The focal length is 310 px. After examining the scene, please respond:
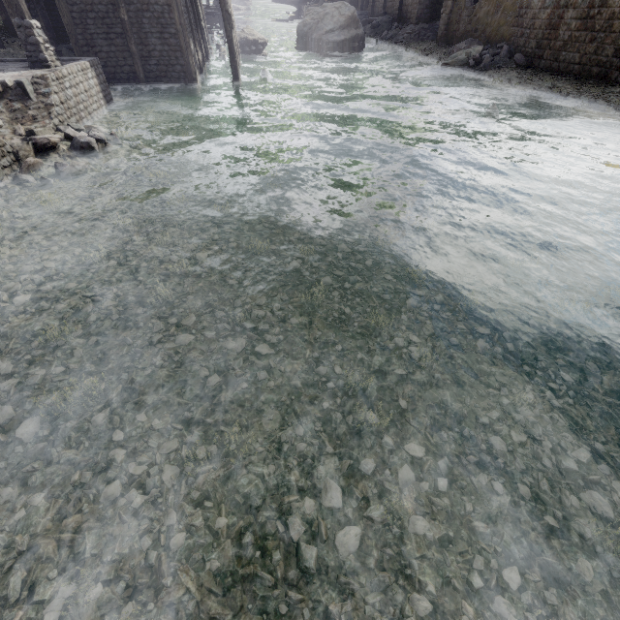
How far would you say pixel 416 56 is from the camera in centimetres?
2469

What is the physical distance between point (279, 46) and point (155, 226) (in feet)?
119

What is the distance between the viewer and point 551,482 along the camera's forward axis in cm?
344

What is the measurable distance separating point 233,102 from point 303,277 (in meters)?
14.4

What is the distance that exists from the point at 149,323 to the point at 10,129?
9073 mm

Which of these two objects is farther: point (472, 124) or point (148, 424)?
point (472, 124)

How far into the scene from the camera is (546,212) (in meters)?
7.86

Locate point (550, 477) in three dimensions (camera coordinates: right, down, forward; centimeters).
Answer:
(270, 188, 348)

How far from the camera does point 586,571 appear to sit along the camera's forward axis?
2883 mm

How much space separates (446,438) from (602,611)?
1749mm

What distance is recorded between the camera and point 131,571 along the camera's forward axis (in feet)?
9.00

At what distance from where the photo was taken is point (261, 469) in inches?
134

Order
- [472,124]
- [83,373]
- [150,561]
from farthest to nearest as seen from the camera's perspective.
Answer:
[472,124] > [83,373] > [150,561]

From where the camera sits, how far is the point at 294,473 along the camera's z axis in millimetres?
3404

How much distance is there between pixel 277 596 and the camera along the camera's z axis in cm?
269

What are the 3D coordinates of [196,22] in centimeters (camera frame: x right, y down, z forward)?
(-684, -1726, 1862)

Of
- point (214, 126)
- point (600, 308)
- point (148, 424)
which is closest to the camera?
point (148, 424)

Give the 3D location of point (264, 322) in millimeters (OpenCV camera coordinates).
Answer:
(-717, 193, 4938)

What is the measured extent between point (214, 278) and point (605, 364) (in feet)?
21.1

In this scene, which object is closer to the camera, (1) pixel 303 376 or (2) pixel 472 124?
(1) pixel 303 376

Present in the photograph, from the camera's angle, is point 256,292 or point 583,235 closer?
point 256,292

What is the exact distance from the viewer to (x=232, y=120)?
13.4 m

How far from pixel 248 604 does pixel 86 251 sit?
6281 millimetres
